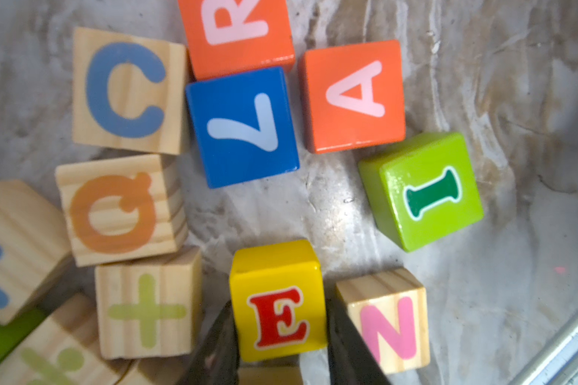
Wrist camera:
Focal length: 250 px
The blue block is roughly 1.1 inches across.
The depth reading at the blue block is 2.9 inches.
